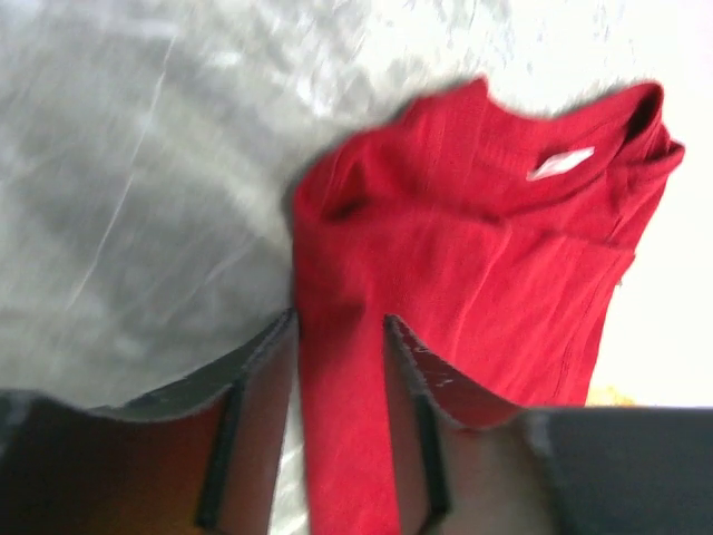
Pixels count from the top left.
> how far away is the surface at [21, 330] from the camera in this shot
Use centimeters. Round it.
10 centimeters.
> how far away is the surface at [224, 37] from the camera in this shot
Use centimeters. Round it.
11 centimeters.
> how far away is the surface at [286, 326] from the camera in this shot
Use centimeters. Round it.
13 centimeters.
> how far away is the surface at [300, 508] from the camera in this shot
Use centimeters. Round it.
19 centimeters.
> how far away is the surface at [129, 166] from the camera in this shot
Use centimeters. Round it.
10 centimeters.
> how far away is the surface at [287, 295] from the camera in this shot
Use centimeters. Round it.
15 centimeters.
